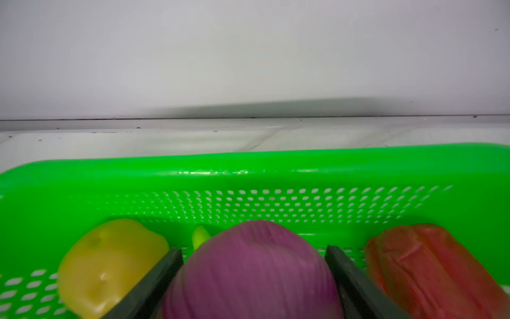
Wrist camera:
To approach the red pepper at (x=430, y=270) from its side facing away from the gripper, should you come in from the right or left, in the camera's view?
right

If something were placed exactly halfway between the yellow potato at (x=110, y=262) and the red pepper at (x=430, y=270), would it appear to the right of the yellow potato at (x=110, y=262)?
yes

